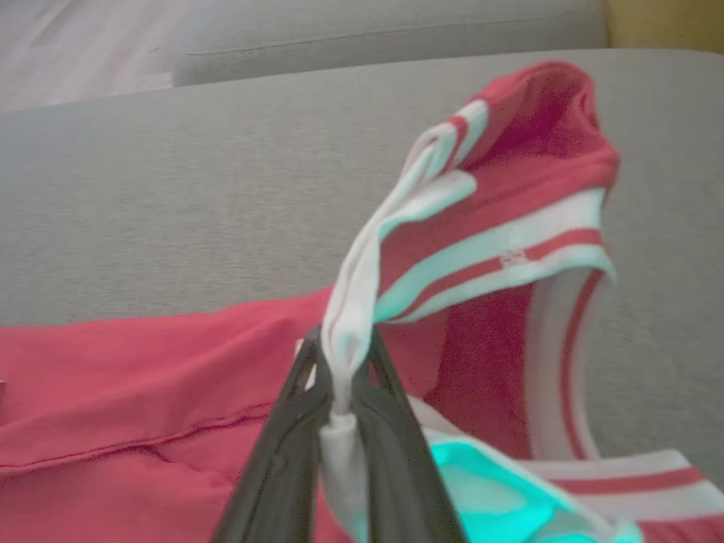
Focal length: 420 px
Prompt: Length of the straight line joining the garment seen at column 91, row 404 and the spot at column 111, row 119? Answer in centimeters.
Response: 29.2 centimeters.

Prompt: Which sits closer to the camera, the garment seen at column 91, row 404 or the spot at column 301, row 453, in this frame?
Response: The spot at column 301, row 453.

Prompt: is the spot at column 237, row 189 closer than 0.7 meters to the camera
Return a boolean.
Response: True

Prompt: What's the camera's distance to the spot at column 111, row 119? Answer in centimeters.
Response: 37.5 centimeters.

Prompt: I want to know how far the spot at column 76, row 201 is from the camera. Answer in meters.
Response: 0.302 meters.

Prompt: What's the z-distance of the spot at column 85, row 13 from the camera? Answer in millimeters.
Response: 1553 millimeters.

